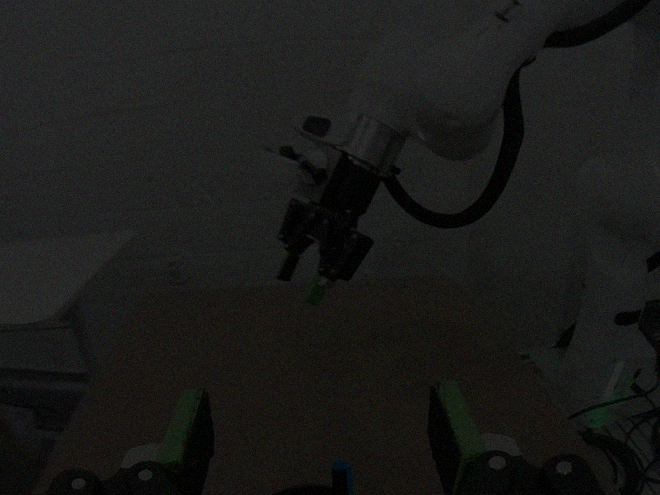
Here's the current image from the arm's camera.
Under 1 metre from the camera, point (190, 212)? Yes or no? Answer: No
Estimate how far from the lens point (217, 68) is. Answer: 1.54 metres
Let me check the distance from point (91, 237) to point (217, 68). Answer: 0.77 metres
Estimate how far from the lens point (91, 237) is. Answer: 1.18 metres
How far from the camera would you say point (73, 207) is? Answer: 1.65 metres
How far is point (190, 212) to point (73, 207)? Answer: 0.51 metres
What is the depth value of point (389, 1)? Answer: 1.51 metres
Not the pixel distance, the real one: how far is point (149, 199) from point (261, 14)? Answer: 0.82 metres
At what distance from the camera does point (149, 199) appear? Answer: 1.68 metres
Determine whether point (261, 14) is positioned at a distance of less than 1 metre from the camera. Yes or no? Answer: No
